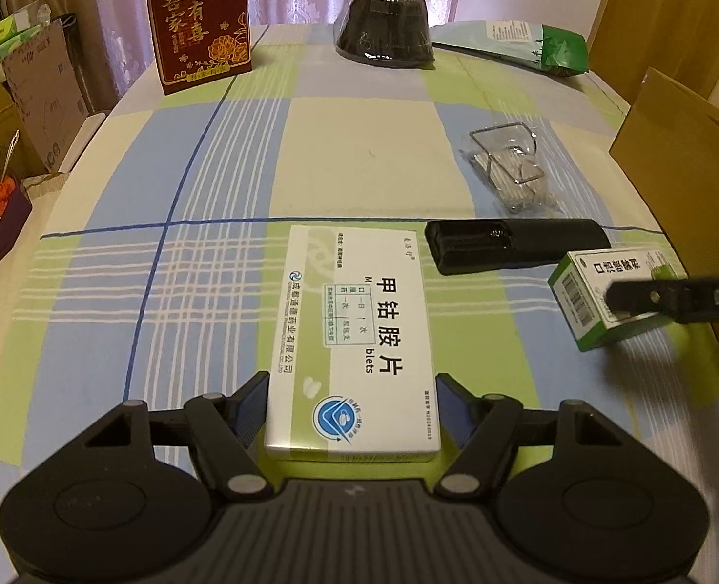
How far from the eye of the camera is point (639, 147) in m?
0.286

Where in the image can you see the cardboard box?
(680, 141)

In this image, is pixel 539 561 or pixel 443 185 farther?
pixel 443 185

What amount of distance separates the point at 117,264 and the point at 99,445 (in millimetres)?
173

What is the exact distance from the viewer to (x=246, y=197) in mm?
239

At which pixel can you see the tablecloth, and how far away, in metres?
[363, 151], 0.277 metres

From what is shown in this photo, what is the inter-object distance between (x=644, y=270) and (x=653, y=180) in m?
0.175

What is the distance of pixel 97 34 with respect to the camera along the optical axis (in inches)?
33.96

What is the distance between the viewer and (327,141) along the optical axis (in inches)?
11.07

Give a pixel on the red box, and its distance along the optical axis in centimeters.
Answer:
(199, 29), 27.5 centimeters

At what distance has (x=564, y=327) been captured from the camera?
7.94 inches

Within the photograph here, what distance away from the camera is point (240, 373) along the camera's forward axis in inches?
6.74

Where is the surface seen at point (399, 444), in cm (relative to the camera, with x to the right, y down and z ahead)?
(1.5, 5.7, 12.8)

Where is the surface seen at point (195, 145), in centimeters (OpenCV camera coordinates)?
(-13.9, -12.4, 26.8)

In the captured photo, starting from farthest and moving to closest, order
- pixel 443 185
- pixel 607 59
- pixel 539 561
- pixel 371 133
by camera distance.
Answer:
1. pixel 607 59
2. pixel 371 133
3. pixel 443 185
4. pixel 539 561

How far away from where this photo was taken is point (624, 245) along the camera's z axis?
25.1 cm

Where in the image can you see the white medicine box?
(356,341)

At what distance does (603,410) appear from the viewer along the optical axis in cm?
17.1

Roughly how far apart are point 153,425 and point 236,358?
0.307 feet

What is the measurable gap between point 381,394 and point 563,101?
48.8cm

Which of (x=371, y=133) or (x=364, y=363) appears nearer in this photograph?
(x=364, y=363)

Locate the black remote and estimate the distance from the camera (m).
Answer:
(517,246), 0.220 m
